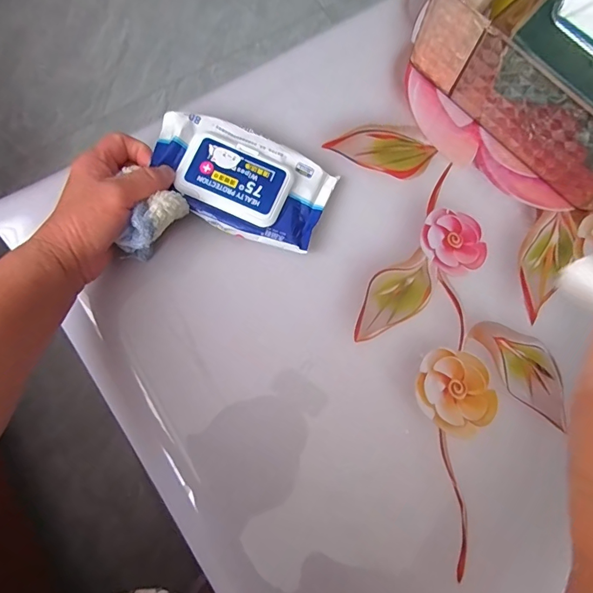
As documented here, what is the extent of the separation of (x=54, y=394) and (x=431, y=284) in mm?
699

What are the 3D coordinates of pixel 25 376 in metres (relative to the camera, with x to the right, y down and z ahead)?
(-0.189, 0.056, 0.291)

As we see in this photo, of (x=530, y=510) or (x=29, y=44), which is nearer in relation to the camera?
(x=530, y=510)

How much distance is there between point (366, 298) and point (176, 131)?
0.222 metres

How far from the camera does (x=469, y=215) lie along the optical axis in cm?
39.2

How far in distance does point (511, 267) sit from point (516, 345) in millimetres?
70

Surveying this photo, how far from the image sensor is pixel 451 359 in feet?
1.190

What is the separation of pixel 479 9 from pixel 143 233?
1.081 feet

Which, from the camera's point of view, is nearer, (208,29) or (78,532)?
(78,532)

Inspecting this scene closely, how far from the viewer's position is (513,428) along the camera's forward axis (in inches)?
16.49

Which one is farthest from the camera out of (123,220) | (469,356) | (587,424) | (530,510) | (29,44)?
(29,44)

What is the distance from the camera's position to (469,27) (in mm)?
342

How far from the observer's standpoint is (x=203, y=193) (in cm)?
35.6

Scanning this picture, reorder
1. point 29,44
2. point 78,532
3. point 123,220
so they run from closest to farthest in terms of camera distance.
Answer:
point 123,220 < point 78,532 < point 29,44

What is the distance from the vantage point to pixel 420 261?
0.381 meters

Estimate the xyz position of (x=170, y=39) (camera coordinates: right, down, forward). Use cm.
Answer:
(-27.1, -55.4, 90.2)

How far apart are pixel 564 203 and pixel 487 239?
8.3 cm

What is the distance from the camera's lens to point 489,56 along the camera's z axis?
0.347 meters

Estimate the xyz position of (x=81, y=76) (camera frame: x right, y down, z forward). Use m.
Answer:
(-0.449, -0.459, 0.875)

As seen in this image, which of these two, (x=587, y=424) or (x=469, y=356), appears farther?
(x=469, y=356)

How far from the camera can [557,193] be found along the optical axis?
0.396 m

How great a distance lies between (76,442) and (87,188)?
59.3 cm

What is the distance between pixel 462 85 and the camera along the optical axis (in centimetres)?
39.2
